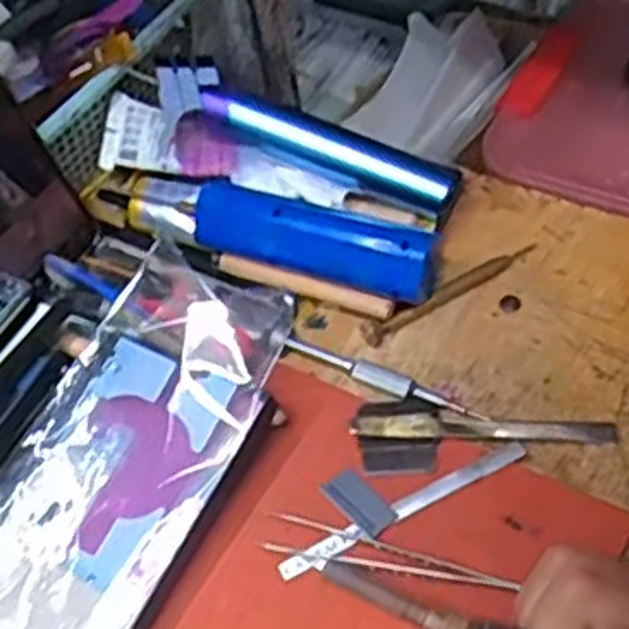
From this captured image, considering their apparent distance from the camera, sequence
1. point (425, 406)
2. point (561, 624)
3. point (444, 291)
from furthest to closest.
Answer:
point (444, 291) > point (425, 406) > point (561, 624)

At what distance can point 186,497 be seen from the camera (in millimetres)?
431

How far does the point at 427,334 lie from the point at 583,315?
3.15 inches

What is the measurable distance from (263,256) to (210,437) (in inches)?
4.32

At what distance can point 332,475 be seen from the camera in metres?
0.450

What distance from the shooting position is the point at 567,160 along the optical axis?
592 millimetres

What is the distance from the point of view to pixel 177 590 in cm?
43.0

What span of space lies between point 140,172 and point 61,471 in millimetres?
206

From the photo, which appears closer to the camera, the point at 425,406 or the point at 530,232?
the point at 425,406

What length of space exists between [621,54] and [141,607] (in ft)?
1.483

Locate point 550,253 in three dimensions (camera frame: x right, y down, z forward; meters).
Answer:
(0.128, -0.032, 0.525)

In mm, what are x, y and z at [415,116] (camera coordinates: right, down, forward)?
(71, -139, 696)

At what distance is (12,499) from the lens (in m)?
0.441

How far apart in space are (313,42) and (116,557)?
1.672 ft

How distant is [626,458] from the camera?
44.0 cm

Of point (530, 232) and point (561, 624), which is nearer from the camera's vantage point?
point (561, 624)

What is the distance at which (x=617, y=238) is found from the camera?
52.2 centimetres

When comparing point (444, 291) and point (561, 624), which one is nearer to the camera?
point (561, 624)

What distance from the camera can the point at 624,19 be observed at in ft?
2.091

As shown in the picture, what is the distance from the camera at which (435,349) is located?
49.5cm

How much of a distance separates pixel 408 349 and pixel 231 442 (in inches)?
4.41

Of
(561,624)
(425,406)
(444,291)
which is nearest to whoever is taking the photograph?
(561,624)

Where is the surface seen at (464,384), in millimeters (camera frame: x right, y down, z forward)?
(75, 36, 482)
